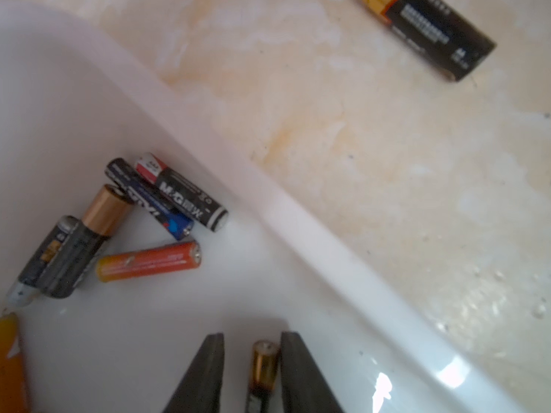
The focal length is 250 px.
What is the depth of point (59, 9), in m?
0.12
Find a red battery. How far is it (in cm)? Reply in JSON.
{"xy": [180, 256], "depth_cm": 9.4}
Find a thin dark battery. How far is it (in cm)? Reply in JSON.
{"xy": [120, 173], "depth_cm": 9.9}
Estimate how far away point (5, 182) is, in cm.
12.2
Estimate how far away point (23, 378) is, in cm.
10.9
